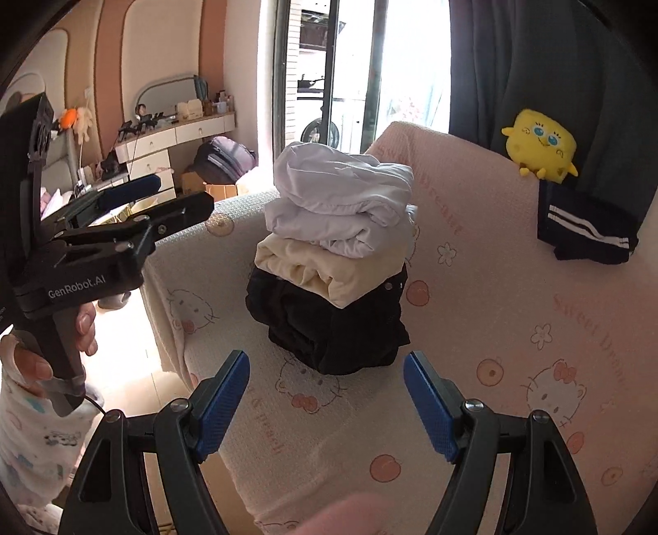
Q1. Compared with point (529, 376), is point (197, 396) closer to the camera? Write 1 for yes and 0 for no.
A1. 1

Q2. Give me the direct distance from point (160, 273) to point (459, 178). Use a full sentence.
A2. Point (160, 273) and point (459, 178) sit about 28.6 inches from each other.

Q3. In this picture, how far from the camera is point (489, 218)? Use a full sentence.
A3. In this image, the depth of point (489, 218) is roughly 19.6 inches.

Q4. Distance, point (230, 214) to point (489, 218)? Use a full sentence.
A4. A straight line from point (230, 214) to point (489, 218) would be 23.2 inches long.

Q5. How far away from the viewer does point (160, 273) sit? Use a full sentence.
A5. Along the camera's viewing axis, point (160, 273) is 17.4 inches out.

